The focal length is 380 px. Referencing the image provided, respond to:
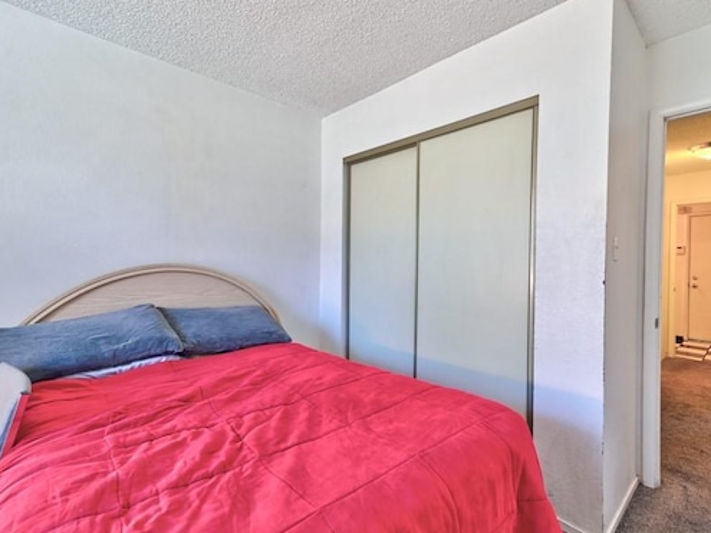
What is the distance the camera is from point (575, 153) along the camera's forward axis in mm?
1755

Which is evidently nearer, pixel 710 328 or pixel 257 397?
pixel 257 397

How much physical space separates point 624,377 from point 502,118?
5.01 feet

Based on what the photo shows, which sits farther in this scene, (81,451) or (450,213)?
(450,213)

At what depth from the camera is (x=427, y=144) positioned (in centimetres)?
252

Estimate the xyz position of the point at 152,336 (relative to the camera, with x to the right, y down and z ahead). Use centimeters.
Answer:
(-105, 37, 200)

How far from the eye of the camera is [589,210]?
170 centimetres

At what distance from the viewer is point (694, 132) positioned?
10.6 feet

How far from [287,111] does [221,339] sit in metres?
1.94

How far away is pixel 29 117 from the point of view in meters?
2.05

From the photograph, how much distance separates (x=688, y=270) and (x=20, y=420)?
24.7 ft

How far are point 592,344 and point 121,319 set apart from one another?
2.35 metres

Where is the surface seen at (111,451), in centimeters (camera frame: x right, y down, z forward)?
(-69, 52, 109)

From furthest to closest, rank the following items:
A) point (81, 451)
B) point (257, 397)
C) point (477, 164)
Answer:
point (477, 164) > point (257, 397) > point (81, 451)

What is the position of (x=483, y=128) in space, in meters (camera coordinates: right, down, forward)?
(0.76, -0.81, 2.20)

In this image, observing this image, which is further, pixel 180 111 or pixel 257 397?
pixel 180 111

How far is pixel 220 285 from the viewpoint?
270 cm

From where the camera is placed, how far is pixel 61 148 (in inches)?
84.0

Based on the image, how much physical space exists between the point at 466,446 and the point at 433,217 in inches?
65.2

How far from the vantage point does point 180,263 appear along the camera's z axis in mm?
2559

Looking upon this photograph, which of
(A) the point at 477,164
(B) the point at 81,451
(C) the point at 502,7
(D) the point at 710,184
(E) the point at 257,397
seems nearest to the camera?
(B) the point at 81,451

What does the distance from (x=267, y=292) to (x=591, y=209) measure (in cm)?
227

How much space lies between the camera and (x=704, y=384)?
3718 millimetres
